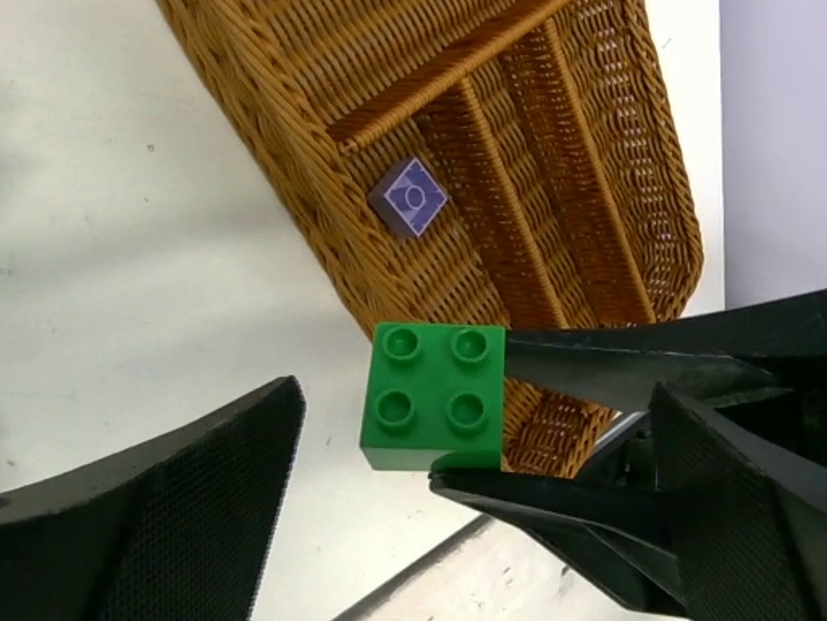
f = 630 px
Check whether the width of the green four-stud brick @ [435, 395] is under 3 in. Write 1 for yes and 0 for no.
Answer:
1
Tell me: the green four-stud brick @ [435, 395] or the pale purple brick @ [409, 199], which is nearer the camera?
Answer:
the green four-stud brick
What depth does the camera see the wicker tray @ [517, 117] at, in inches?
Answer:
roughly 17.3 in
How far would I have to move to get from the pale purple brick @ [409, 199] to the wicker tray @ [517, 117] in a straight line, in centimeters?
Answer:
roughly 12.5 cm
